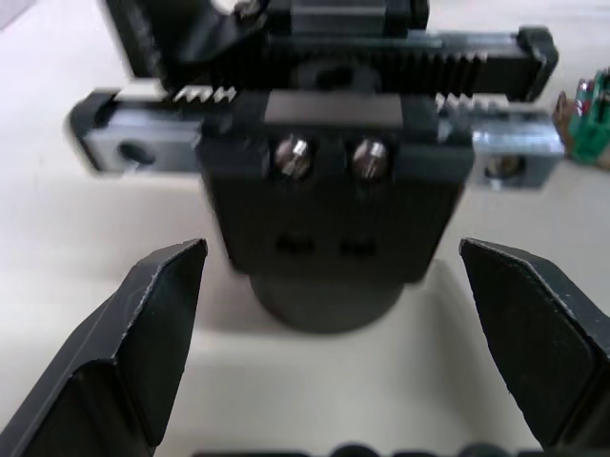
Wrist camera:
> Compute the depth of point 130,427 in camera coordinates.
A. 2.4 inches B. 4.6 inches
A
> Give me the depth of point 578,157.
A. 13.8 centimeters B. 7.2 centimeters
A
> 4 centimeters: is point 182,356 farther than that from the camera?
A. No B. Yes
B
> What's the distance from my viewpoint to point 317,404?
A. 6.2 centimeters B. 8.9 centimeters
B
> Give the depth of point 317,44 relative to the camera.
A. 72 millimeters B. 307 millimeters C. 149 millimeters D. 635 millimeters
A
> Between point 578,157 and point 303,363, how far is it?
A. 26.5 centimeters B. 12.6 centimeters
B
